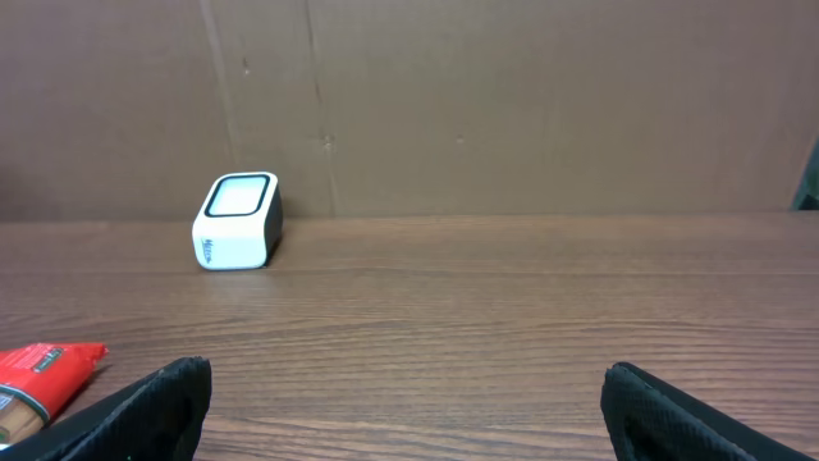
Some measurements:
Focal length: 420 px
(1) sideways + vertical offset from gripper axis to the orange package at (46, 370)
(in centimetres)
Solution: The in-plane displacement from the gripper axis to the orange package at (46, 370) amounts to 28.3 centimetres left and 16.4 centimetres down.
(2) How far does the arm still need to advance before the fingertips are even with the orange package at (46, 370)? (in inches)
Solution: The orange package at (46, 370) lies ahead of the gripper tips, along the gripper axis, by 6.8 inches.
